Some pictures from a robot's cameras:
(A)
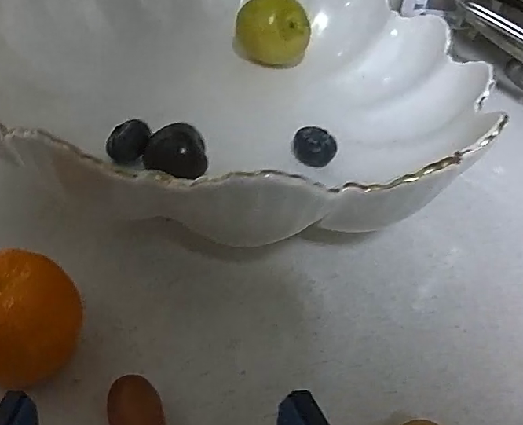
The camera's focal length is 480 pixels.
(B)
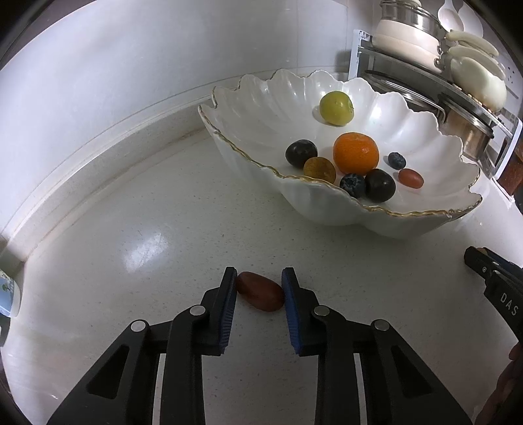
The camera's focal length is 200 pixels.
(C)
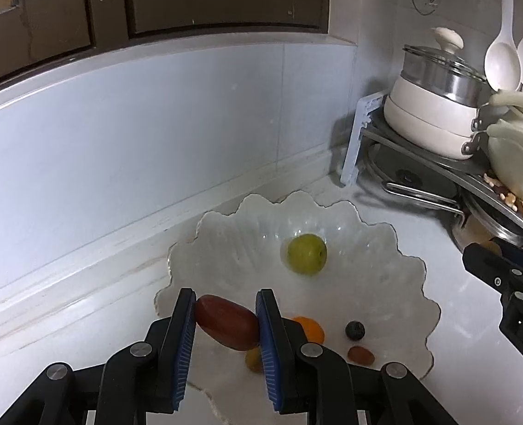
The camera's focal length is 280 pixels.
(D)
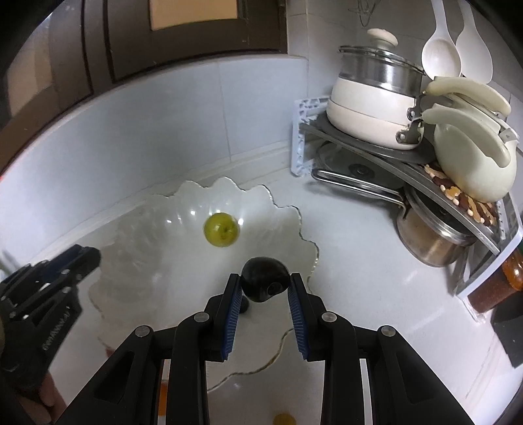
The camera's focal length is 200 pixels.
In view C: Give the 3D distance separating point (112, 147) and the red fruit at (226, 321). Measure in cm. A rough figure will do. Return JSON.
{"estimate_cm": 22}
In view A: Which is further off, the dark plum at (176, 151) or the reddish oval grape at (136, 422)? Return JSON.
{"estimate": "dark plum"}
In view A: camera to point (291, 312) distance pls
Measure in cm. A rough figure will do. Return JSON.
{"estimate_cm": 18}
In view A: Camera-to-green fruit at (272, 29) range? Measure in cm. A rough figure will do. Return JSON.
{"estimate_cm": 29}
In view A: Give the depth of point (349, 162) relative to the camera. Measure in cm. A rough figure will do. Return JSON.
{"estimate_cm": 24}
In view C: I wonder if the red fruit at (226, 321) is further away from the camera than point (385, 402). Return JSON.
{"estimate": true}
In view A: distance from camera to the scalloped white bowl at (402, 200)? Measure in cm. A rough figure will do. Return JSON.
{"estimate_cm": 16}
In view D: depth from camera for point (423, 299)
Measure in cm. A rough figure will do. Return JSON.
{"estimate_cm": 21}
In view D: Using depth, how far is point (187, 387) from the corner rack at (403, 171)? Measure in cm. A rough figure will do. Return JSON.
{"estimate_cm": 29}
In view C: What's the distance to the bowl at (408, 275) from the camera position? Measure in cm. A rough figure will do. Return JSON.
{"estimate_cm": 29}
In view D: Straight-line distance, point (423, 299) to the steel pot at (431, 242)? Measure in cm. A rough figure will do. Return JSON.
{"estimate_cm": 9}
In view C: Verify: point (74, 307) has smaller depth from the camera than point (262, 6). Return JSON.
{"estimate": true}
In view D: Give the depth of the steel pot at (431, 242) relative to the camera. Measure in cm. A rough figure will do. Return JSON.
{"estimate_cm": 22}
